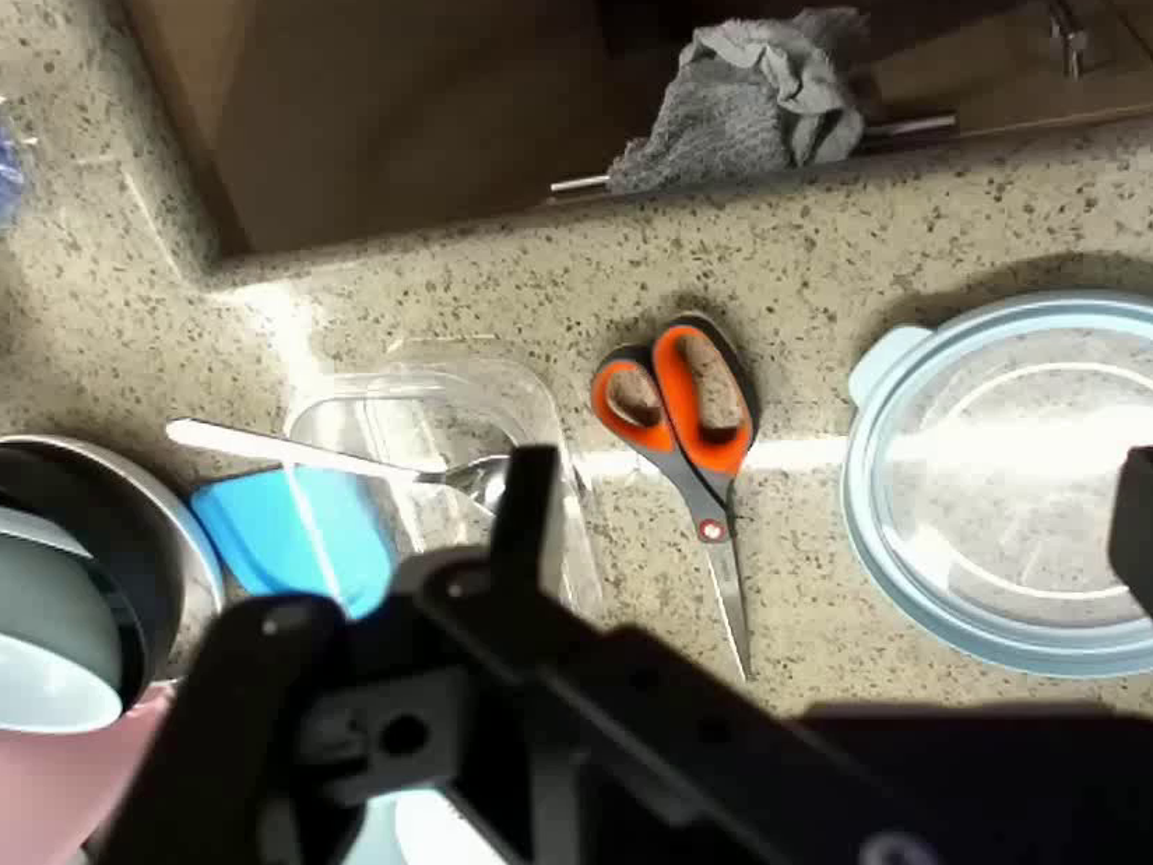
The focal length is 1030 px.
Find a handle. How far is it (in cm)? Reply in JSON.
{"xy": [215, 438], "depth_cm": 46.8}
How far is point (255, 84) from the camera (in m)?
0.61
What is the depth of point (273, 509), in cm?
56.7
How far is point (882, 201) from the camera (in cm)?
41.6
